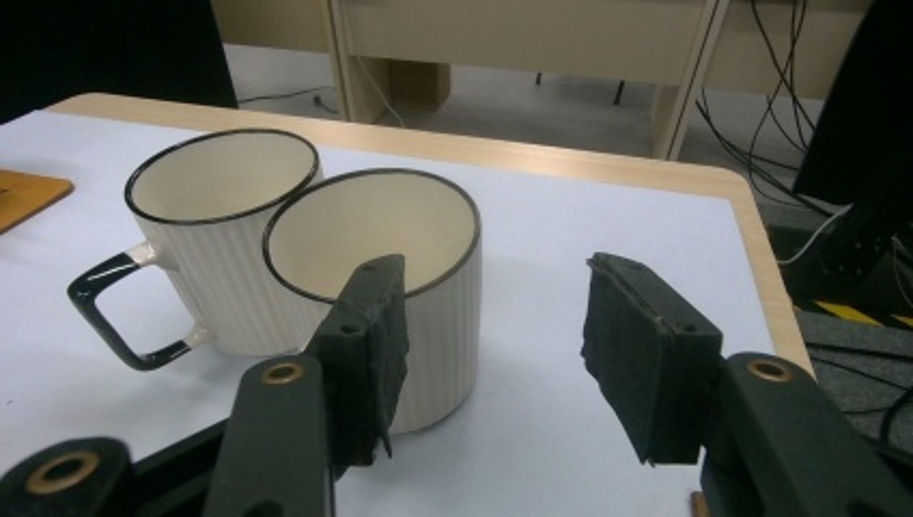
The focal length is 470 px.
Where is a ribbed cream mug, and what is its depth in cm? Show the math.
Pixel: (207, 190)
Endpoints: (194, 138), (194, 345)
Size in pixels = 345 - 138 = 207 px
Real size: about 10.7 cm
Depth = focal length * real size / size in pixels = 470 * 10.7 / 207 = 24.3 cm
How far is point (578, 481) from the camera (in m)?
0.204
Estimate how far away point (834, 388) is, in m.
1.025
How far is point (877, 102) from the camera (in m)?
1.092
